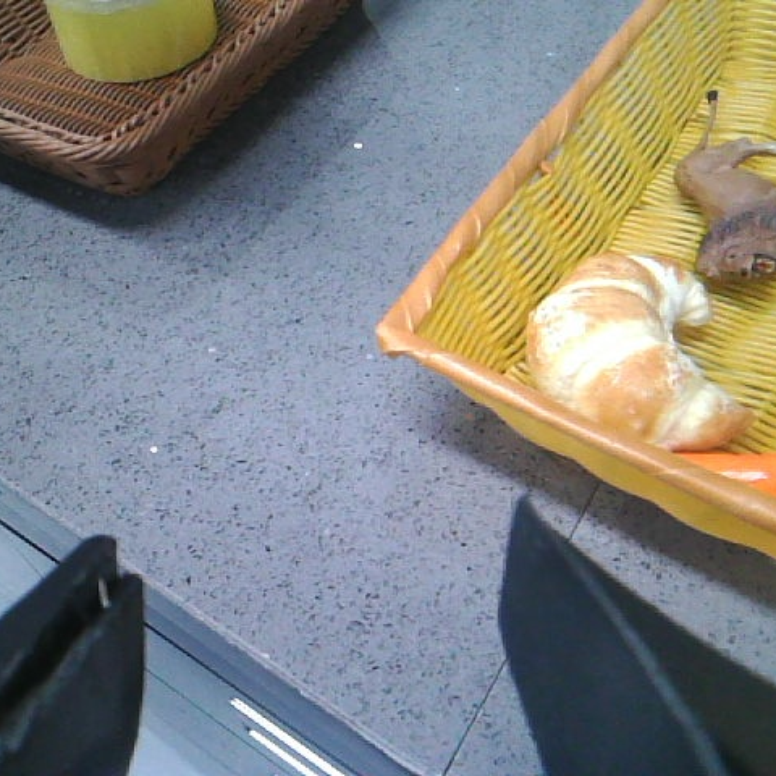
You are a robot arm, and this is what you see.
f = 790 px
Should the camera swing right or left to bring the yellow basket at (587, 186) toward the centre of the view?
Right
If a hook dragged the yellow basket at (587, 186) horizontally until it reached the nearer side edge of the picture, would it move left or right?
Right
